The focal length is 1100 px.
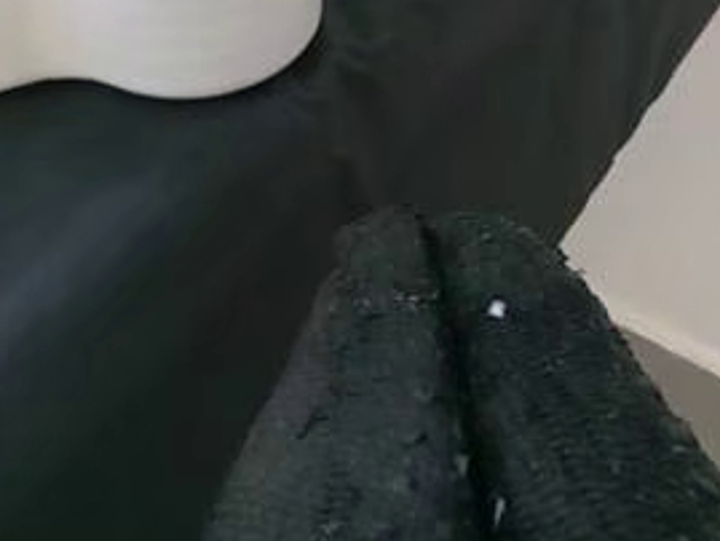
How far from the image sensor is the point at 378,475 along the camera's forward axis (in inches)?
2.55

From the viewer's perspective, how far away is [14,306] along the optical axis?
8.13 inches

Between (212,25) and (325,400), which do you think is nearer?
(325,400)

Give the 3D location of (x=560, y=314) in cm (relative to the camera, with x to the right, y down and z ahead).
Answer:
(1.4, 0.3, 7.7)

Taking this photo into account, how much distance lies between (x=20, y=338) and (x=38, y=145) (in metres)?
0.046

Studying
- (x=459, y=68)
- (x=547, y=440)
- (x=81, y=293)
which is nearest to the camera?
(x=547, y=440)

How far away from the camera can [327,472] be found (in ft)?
0.215

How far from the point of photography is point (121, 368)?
0.217m

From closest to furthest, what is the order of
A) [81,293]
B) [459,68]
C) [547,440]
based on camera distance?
[547,440]
[81,293]
[459,68]

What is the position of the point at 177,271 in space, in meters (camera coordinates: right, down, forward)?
(-0.037, 0.000, 0.223)

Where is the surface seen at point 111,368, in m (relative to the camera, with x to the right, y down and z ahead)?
(-0.048, 0.019, 0.215)

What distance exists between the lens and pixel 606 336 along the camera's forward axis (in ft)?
0.252

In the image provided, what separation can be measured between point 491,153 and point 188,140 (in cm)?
9.6

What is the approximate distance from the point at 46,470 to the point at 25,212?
1.99 inches

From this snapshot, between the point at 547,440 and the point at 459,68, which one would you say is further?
the point at 459,68

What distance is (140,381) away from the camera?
220 millimetres

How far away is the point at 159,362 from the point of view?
222 millimetres

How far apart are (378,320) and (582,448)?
18 mm

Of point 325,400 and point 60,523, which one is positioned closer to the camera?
point 325,400

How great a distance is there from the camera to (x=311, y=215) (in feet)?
0.798

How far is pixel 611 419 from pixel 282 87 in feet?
0.597

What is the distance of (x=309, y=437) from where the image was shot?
6.8 centimetres

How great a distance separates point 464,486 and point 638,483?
0.010 meters
